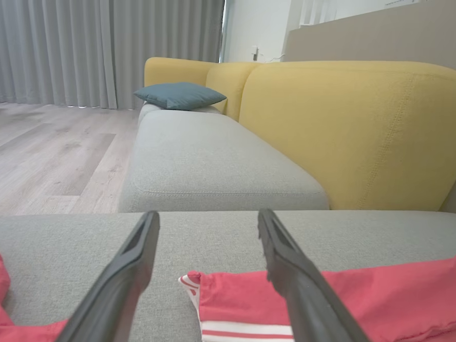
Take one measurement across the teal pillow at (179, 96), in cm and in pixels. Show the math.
True size: about 62.5 cm
Opposite edges: (136, 96), (225, 96)
Size in pixels = 225 - 136 = 89 px
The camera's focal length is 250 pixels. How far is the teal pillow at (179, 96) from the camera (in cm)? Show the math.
Depth = focal length * true size / size in pixels = 250 * 62.5 / 89 = 175.6 cm
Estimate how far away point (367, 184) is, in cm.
64.0
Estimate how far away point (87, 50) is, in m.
3.076
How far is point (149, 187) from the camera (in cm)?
60.2
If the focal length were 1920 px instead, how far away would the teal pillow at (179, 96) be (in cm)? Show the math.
Depth = focal length * true size / size in pixels = 1920 * 62.5 / 89 = 1348.3 cm
